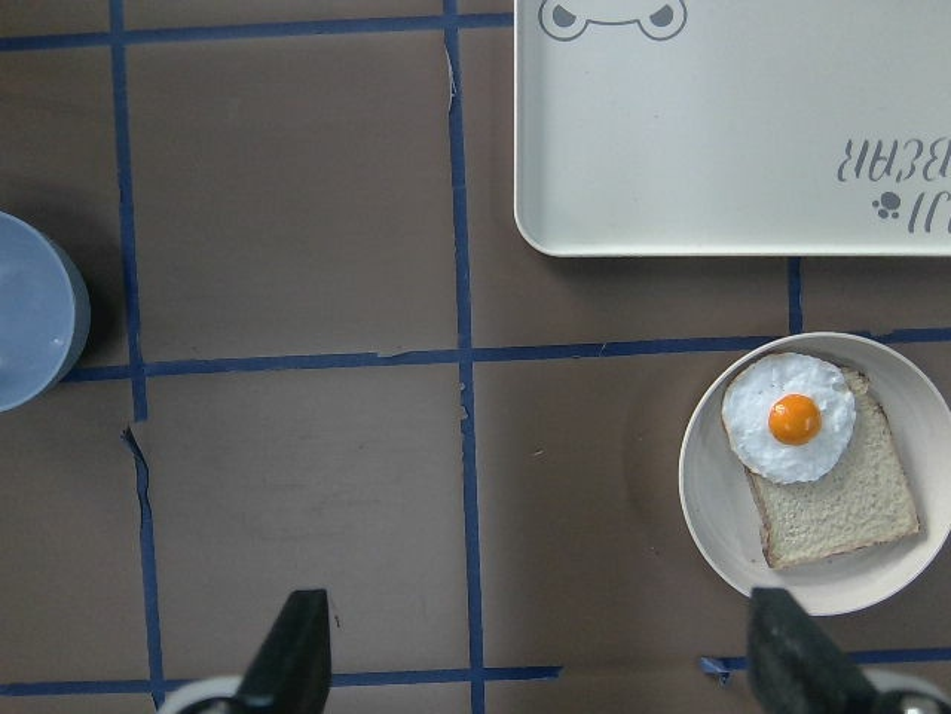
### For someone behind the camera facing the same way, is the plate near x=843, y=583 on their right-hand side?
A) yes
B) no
A

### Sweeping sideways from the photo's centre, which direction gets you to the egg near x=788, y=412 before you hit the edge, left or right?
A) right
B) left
A

